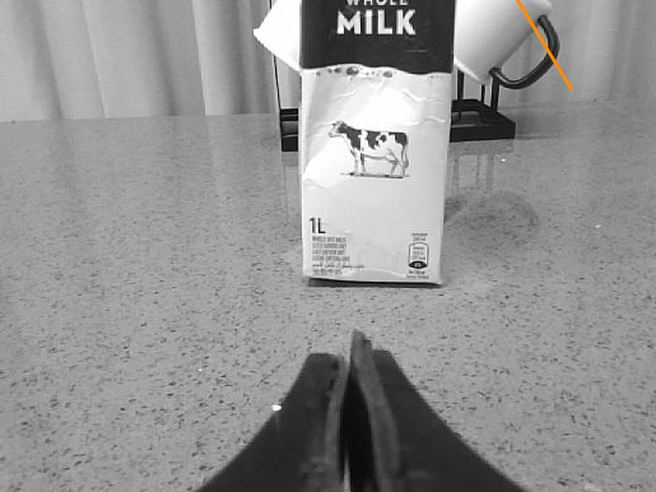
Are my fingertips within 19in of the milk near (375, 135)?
Yes.
